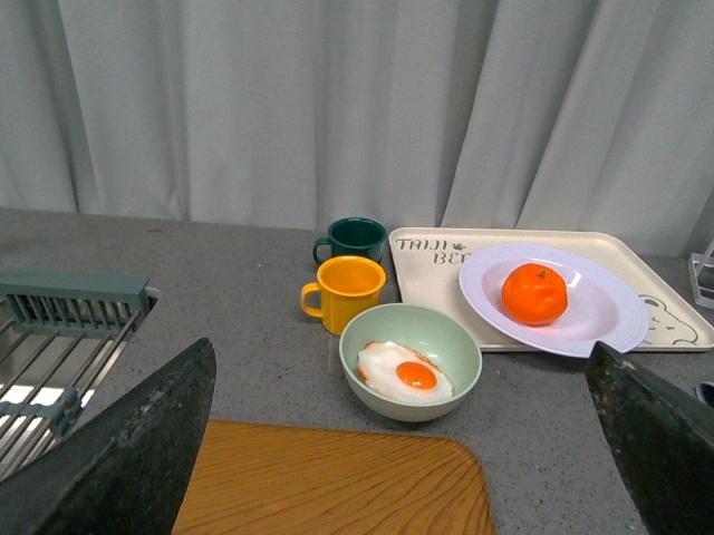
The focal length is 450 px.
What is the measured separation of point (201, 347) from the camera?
0.09 meters

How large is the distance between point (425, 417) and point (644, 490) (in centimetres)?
31.8

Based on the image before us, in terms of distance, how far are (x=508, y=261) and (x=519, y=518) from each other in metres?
0.37

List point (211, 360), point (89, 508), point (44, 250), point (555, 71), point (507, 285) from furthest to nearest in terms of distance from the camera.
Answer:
point (44, 250)
point (555, 71)
point (507, 285)
point (211, 360)
point (89, 508)

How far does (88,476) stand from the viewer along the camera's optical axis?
2.40 inches

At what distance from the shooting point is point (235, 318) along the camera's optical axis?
21.06 inches

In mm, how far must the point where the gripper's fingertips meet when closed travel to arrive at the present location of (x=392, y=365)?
348

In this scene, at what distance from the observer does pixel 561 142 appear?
24.49 inches

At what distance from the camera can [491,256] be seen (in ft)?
2.08

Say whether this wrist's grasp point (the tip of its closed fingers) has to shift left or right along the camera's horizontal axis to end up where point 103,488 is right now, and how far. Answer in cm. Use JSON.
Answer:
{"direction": "left", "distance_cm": 4.6}

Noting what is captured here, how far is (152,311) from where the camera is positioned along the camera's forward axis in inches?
21.32

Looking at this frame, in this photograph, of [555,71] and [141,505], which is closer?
[141,505]

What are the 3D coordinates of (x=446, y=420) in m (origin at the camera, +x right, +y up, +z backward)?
(0.086, -0.139, -0.422)

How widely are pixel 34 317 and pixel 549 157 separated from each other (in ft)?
2.48

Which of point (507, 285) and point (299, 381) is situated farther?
point (507, 285)

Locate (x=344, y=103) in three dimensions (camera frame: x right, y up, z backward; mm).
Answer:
(-17, 238, -618)

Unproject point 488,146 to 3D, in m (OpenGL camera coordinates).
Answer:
(0.186, 0.180, -0.628)

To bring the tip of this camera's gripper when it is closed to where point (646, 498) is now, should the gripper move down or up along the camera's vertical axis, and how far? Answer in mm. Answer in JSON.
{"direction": "down", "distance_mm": 23}

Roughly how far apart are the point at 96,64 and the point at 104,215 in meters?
0.25

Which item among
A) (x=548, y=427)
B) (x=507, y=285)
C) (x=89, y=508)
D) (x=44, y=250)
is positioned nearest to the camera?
(x=89, y=508)

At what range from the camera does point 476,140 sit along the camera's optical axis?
0.62m

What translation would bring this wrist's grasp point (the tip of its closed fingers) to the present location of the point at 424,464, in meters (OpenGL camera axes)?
(0.046, -0.140, -0.266)

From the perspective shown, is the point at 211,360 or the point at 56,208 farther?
the point at 56,208

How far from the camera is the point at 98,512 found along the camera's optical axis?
0.205 ft

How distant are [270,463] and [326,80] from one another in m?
0.48

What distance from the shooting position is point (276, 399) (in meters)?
0.43

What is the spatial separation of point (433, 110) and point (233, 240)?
1.156 feet
